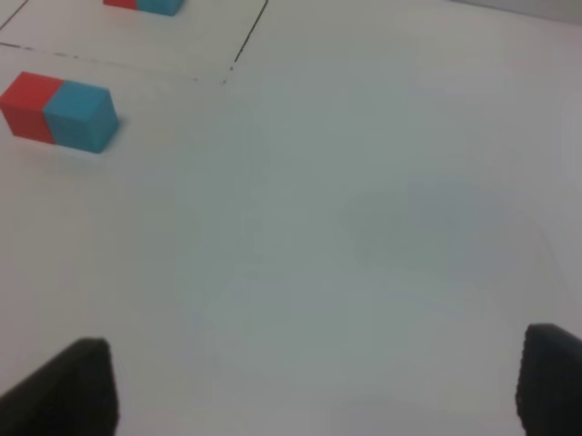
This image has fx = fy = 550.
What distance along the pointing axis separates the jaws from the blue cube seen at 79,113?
roughly 38.6 cm
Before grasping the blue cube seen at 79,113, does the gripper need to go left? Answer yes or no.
yes
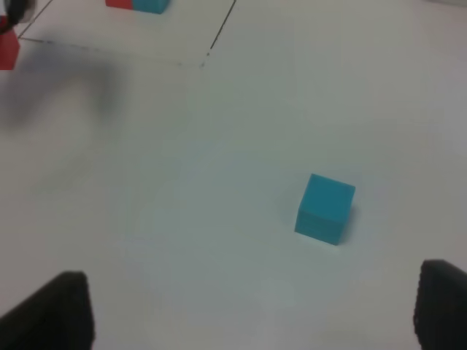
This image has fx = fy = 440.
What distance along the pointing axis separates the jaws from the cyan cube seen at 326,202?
roughly 25.9 cm
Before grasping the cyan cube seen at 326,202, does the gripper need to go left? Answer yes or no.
no
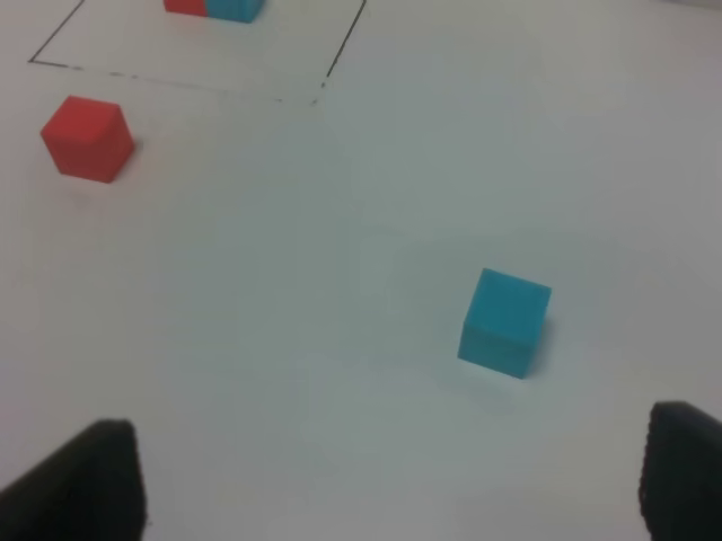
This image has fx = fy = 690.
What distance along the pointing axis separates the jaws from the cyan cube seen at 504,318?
roughly 25.6 cm
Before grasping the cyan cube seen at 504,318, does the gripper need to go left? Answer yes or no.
no
